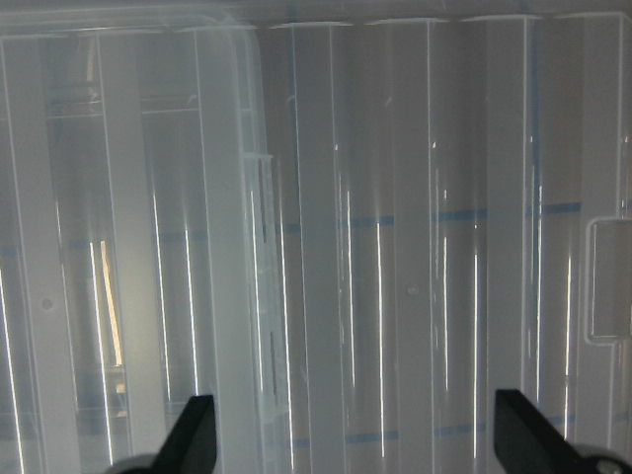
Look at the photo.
nearer the camera? the spot at <149, 451> or the spot at <191, 406>

The spot at <191, 406>.

Would you say the spot at <506, 415> or the spot at <550, 448> is farther from the camera?

The spot at <506, 415>.

Okay, the spot at <533, 431> versus the spot at <214, 449>: which one's closer to the camera?

The spot at <533, 431>.

From the camera, how far is the spot at <192, 439>?

~12.0 centimetres.

